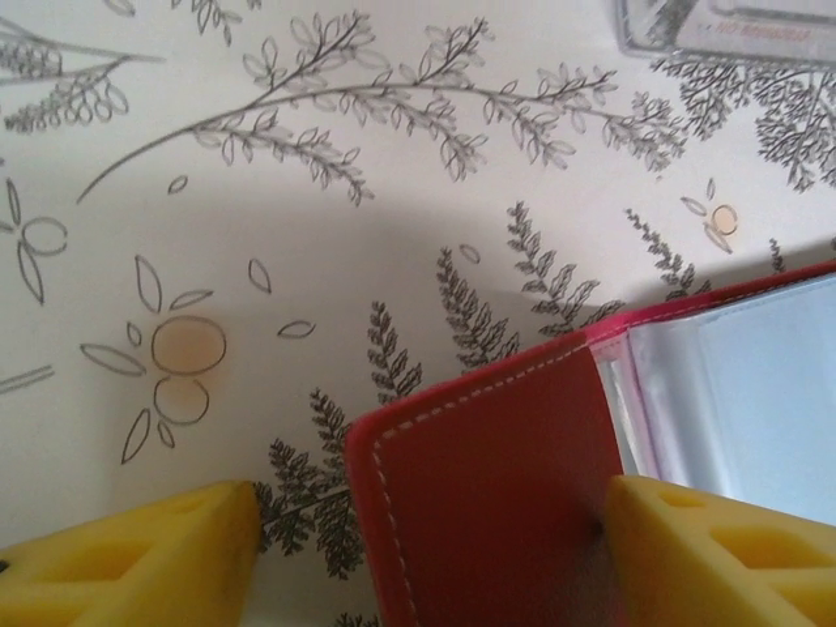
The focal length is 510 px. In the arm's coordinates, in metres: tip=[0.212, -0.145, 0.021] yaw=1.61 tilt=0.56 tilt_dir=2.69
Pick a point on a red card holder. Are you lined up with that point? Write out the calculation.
Red card holder: at (480, 476)
Going straight down, the gripper lands at: (432, 500)
Gap right in the picture: about 0.003 m
Gap up in the picture: about 0.008 m
Picture right, in the arm's axes = (cos(yaw), sin(yaw)) = (cos(1.61), sin(1.61)) = (-0.039, 0.999)
Picture up, in the arm's axes = (-sin(yaw), cos(yaw)) = (-0.999, -0.039)
Move = gap right * picture right + gap up * picture up = 0.003 * (-0.039, 0.999) + 0.008 * (-0.999, -0.039) = (-0.008, 0.003) m
Goal = tip + move = (0.212, -0.145) + (-0.008, 0.003) = (0.204, -0.142) m
Length of the move = sqrt((-0.008)^2 + 0.003^2) = 0.009 m
Lined up (within 0.02 m)? 0.009 < 0.02, so yes
